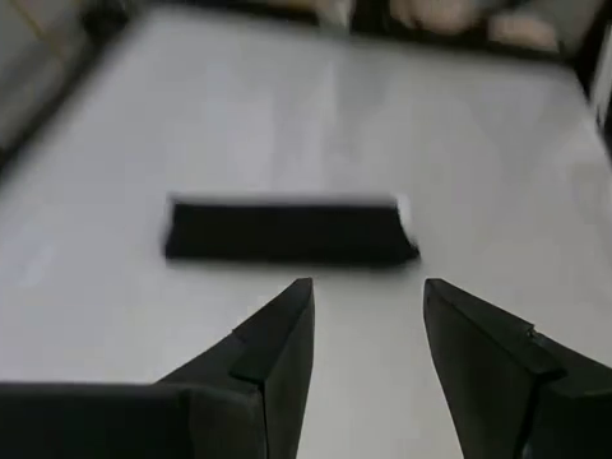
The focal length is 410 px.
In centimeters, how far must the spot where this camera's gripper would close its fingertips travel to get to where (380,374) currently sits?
27.0

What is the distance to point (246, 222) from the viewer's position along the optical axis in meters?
0.41

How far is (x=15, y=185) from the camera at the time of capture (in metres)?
0.47

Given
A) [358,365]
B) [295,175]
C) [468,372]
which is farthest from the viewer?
[295,175]

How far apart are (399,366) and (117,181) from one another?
36.3cm

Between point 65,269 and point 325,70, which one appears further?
point 325,70

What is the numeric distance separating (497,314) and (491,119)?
0.58 metres

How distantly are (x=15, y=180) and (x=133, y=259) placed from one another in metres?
0.18

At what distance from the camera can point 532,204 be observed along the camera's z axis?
0.48m

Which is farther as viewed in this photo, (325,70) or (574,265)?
(325,70)

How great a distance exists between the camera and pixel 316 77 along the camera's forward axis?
2.029 feet

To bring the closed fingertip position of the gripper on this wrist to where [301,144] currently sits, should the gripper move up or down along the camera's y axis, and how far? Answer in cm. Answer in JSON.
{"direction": "up", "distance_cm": 12.8}

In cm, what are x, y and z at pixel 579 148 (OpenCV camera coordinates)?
(38.1, -11.3, 54.9)

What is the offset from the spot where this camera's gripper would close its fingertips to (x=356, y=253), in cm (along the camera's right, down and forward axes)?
(3.3, 0.3, 29.6)

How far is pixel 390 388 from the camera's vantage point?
0.34 meters

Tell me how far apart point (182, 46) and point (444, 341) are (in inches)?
26.57

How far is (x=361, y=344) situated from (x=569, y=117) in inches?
19.30

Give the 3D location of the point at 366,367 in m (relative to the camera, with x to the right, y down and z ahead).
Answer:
(0.053, 0.121, 0.357)

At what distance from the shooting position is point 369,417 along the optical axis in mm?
330

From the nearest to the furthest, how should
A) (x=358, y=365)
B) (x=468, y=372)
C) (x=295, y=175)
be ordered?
1. (x=468, y=372)
2. (x=358, y=365)
3. (x=295, y=175)

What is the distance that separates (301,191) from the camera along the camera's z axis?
48.1 centimetres

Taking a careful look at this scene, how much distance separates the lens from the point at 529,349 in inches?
2.54

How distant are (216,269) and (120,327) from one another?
0.10 m

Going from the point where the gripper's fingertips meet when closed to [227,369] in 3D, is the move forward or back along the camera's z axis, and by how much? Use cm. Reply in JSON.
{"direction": "back", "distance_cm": 4.5}

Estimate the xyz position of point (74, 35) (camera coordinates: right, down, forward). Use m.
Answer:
(-0.352, -0.297, 0.651)

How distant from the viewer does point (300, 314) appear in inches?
3.35
